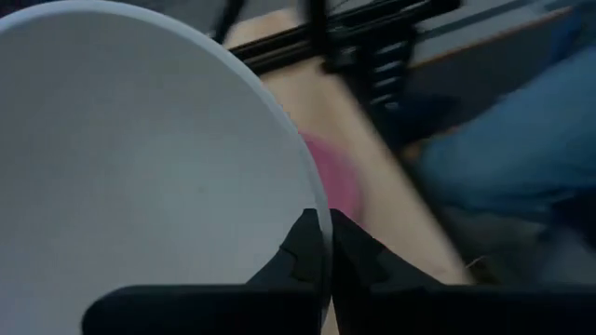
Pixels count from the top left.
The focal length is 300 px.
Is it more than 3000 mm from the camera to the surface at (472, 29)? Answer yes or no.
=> no
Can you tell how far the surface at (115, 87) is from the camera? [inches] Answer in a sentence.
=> From the viewpoint of this photo, the surface at (115, 87) is 4.2 in away.
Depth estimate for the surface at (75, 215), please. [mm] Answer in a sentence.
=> Seen from the camera, the surface at (75, 215) lies at a depth of 128 mm.
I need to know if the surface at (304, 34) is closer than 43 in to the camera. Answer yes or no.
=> yes
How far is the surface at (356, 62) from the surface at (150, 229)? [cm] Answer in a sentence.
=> The segment joining the surface at (356, 62) and the surface at (150, 229) has a length of 46.4 cm.
